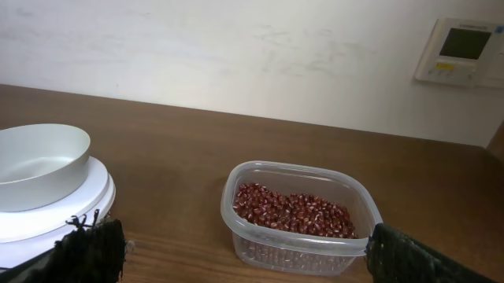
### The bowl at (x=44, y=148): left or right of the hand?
Looks like left.

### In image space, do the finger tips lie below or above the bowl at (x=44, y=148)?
In the camera image, the finger tips are below the bowl at (x=44, y=148).

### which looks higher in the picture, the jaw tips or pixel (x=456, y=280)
In the picture, the jaw tips appear higher than pixel (x=456, y=280).

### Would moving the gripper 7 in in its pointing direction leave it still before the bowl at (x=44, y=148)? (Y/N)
Y

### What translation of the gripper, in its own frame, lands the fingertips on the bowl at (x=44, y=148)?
It's 10.3 in left, 2.8 in down and 8.4 in forward in the gripper's frame.

